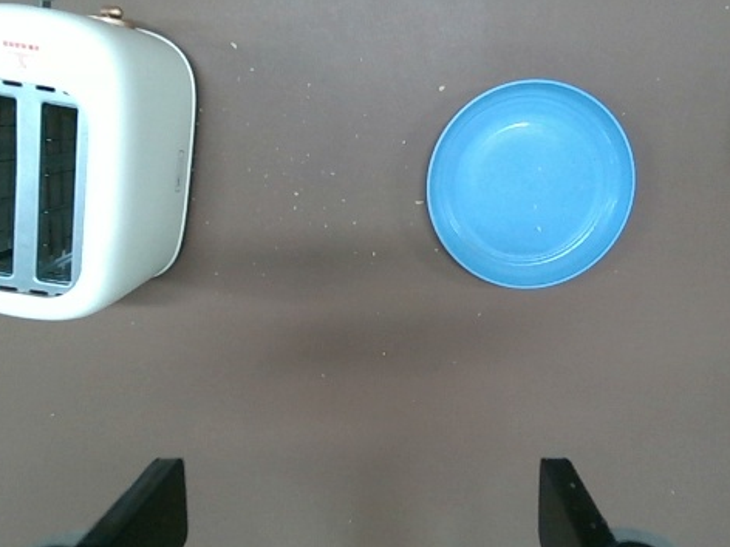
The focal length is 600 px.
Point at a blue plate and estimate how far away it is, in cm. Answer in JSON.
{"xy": [532, 164], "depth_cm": 57.9}
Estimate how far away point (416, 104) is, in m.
0.570
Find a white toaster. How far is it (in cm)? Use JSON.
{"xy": [65, 110], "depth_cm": 43.8}
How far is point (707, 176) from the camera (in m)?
0.593
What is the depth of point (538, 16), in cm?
55.6
